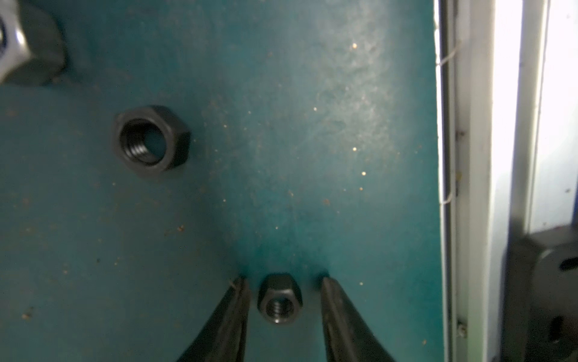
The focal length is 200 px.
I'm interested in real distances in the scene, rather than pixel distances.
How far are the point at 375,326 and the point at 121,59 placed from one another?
15.3cm

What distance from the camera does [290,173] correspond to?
81 millimetres

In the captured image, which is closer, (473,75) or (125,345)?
(473,75)

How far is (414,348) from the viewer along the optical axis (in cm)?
10.8

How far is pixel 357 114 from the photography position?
77 mm

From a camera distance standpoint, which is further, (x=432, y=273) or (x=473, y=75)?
(x=432, y=273)

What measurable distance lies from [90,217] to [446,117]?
149mm

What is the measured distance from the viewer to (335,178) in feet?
0.271

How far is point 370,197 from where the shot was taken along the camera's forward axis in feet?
0.281

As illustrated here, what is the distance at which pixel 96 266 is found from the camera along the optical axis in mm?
88

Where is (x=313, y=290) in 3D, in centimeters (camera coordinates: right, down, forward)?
(1.3, 5.1, 9.6)

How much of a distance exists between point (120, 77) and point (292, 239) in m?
0.086

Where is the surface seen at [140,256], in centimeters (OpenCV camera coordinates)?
(-6.3, 3.3, 8.8)

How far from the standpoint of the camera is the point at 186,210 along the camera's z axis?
0.083m

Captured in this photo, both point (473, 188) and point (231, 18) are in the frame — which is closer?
point (231, 18)

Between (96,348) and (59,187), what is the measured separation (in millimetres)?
78

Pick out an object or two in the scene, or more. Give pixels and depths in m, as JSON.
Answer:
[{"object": "small black nut", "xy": [279, 298], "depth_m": 0.092}]

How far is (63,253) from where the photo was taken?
8.6cm
